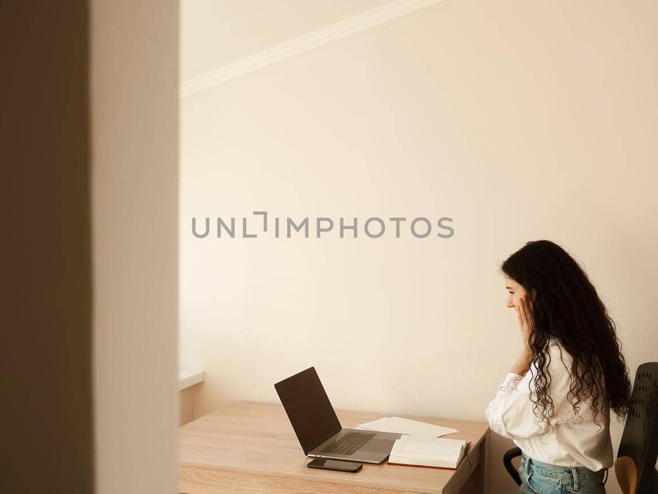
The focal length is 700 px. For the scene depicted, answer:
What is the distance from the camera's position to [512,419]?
7.01ft

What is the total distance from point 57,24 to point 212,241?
266cm

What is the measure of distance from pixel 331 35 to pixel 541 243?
130cm

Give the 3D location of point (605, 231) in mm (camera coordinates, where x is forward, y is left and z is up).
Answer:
(2651, -1044, 60)

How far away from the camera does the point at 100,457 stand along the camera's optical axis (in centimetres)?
58

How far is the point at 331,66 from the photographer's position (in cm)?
299

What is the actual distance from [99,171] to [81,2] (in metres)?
0.14

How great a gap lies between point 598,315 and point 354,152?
1.22 metres

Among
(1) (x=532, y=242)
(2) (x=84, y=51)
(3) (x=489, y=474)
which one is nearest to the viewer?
(2) (x=84, y=51)

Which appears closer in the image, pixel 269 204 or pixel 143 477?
pixel 143 477

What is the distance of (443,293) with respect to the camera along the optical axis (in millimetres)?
2871

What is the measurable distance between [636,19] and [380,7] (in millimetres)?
985

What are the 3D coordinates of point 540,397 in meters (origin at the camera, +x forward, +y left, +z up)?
(2.06, -0.61, -0.44)

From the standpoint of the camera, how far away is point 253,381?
317cm

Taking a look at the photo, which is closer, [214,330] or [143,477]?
[143,477]

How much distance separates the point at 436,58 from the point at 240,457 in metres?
1.72

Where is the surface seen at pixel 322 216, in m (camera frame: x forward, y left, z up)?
(3.03, 0.03, 0.13)

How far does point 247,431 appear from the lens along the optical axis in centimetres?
267

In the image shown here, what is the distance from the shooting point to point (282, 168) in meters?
3.07

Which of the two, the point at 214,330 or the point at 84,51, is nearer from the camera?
the point at 84,51

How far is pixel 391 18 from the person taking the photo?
290 centimetres

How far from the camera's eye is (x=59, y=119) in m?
0.58

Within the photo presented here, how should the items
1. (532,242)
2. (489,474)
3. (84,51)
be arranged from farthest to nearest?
1. (489,474)
2. (532,242)
3. (84,51)
